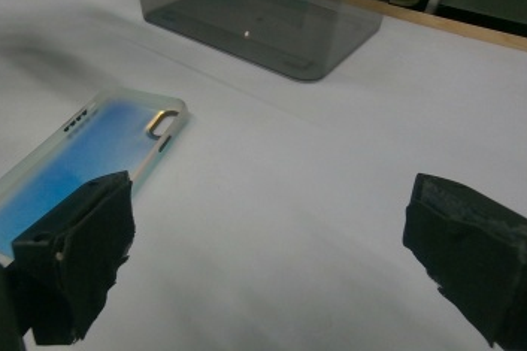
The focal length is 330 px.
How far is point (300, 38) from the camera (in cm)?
25.4
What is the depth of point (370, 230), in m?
0.179
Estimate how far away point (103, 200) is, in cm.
7.6
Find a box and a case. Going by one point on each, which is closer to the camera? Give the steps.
Box: at (263, 23), depth ≈ 26.7 cm
Case: at (84, 157), depth ≈ 21.4 cm
Depths: 21.4 < 26.7
Answer: case
